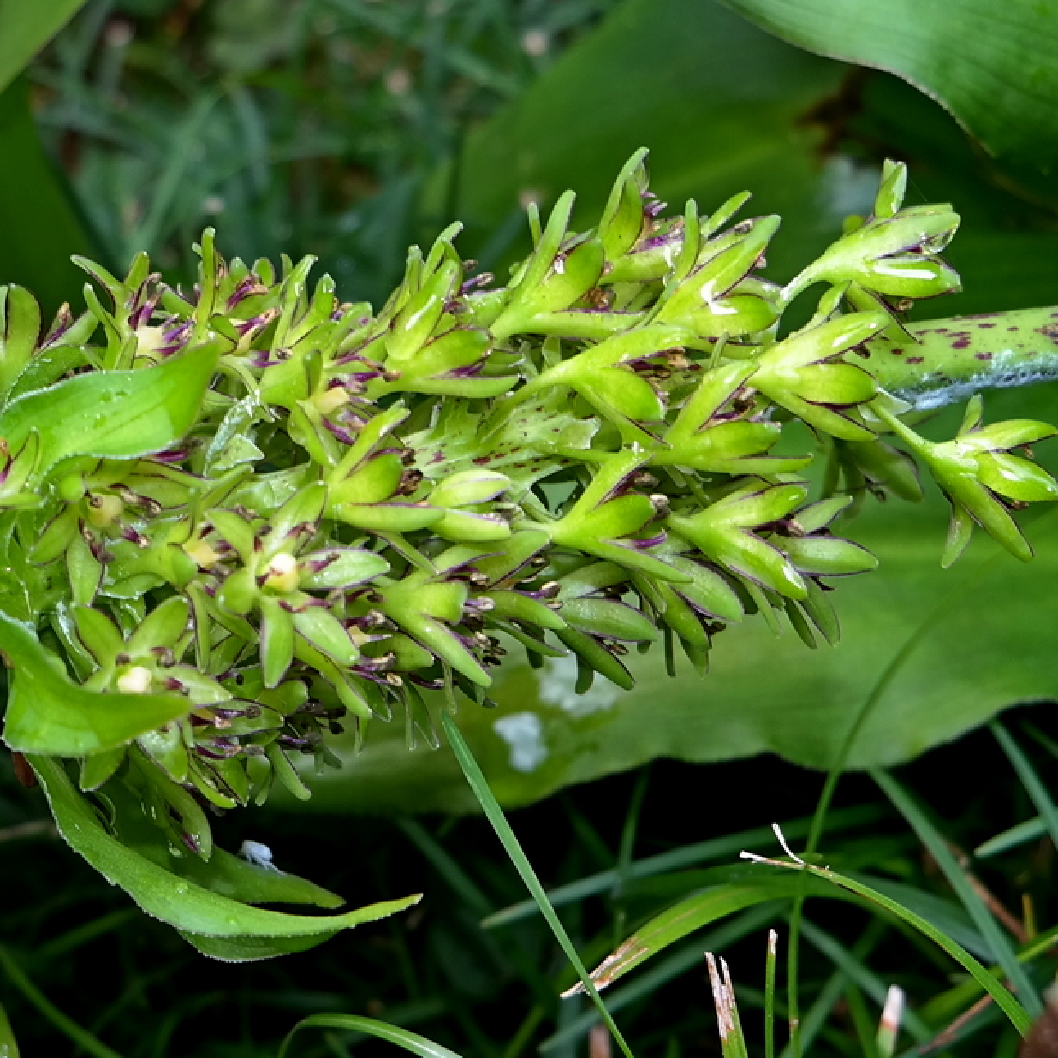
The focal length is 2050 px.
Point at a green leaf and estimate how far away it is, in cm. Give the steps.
Position in the image: (189, 896)
Edge pixels: (31, 765), (316, 942)
Apparent span = sqrt((316 - 31)**2 + (942 - 765)**2) = 335 px
True span ~ 5.2 cm
Distance = focal length * true span / apparent span = 2050 * 5.2 / 335 = 31.8 cm
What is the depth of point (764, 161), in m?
0.479
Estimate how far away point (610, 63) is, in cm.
50.0
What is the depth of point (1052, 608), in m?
0.434
